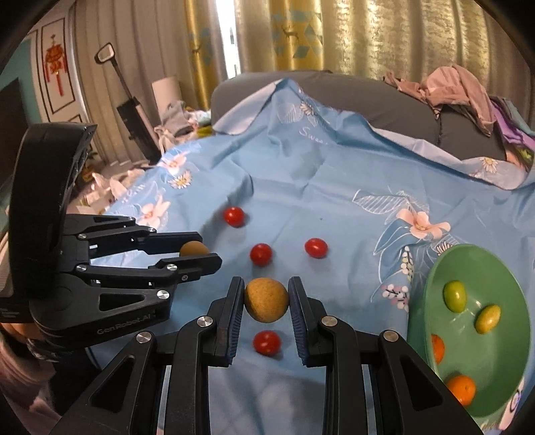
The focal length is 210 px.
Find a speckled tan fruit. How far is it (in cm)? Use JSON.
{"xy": [266, 296], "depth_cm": 10.6}
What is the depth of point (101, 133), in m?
1.449
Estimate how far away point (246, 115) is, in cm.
58.8
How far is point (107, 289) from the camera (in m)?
0.081
